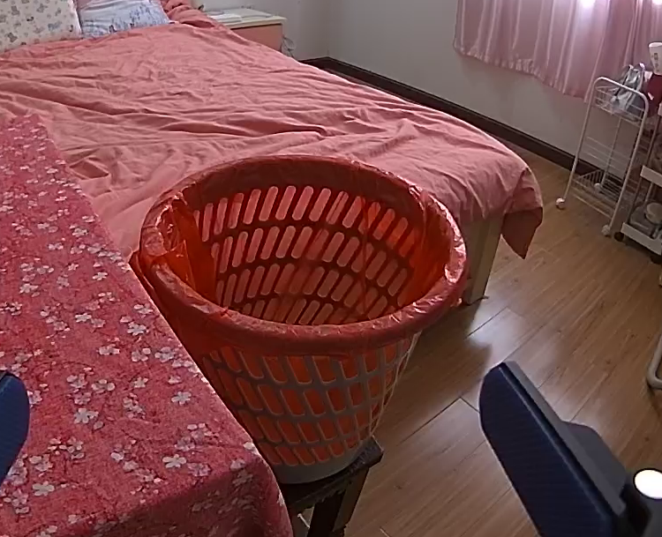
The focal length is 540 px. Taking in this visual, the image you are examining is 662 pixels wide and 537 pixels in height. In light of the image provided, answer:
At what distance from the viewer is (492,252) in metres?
1.426

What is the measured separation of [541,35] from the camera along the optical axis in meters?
2.153

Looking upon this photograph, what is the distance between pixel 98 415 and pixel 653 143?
78.31 inches

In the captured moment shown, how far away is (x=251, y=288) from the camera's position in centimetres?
61.3

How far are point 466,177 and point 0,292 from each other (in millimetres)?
989

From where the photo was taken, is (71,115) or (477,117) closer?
(71,115)

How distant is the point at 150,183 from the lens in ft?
3.200

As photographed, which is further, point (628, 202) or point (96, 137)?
point (628, 202)

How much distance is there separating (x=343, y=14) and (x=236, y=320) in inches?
121.83

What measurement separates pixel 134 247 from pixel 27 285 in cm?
46.8

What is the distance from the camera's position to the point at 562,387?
1.256 m

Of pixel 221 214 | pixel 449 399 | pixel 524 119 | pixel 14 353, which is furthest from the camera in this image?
pixel 524 119

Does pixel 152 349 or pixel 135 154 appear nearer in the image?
pixel 152 349

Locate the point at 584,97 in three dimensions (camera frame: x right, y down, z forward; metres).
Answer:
(1.110, -0.698, 2.085)

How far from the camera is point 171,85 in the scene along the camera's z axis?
4.909 ft

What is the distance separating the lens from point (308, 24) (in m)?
3.053

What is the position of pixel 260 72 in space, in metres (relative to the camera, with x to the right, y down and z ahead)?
(-0.215, -0.621, 1.647)

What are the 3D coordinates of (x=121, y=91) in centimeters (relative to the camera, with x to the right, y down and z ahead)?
(-60.5, -51.5, 144.7)

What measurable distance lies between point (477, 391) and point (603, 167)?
4.666 feet

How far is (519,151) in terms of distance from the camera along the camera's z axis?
2.484 metres

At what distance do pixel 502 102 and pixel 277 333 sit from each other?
2492mm

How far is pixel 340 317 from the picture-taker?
0.633m

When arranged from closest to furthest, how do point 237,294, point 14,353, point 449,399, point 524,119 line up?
1. point 14,353
2. point 237,294
3. point 449,399
4. point 524,119
